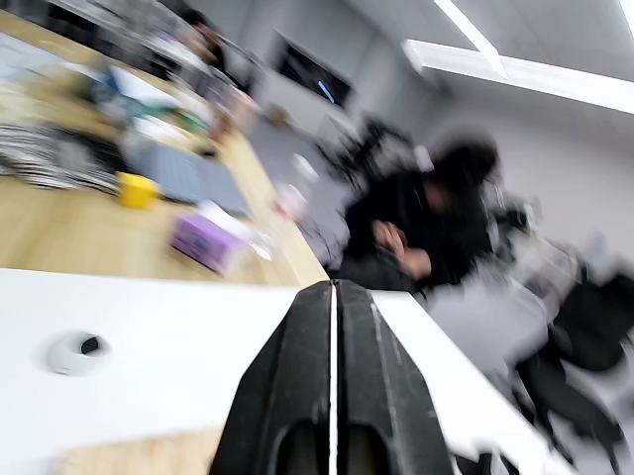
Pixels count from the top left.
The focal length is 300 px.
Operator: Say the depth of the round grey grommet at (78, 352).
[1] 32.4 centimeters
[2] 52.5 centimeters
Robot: [1]
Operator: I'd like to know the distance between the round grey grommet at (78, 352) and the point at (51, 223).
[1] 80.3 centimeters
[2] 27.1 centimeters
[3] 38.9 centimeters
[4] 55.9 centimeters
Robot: [2]
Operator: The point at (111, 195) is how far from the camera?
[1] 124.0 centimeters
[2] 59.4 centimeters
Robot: [2]
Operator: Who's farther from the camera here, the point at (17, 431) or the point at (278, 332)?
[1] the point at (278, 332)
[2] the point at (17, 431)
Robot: [2]
